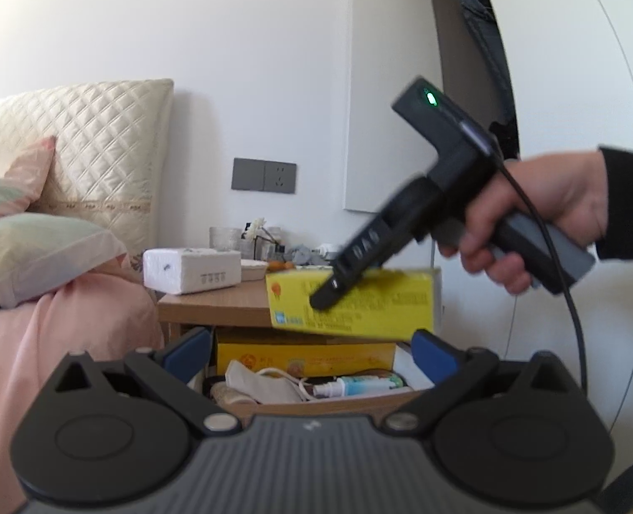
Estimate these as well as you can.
Between the spot at x=183, y=404 and the spot at x=344, y=67, the object deeper in the scene is the spot at x=344, y=67.
The estimated distance from the spot at x=159, y=142 to the spot at x=456, y=266 is eight hundred sixty-eight millimetres.
Relative to the camera, the spot at x=245, y=446 sits at a depth of fifty-one millimetres.
From the camera's viewpoint, the closer of the spot at x=527, y=106 and the spot at x=247, y=512 is the spot at x=247, y=512.
Checking the spot at x=159, y=142 against the spot at x=456, y=266, the one with less depth is the spot at x=159, y=142.
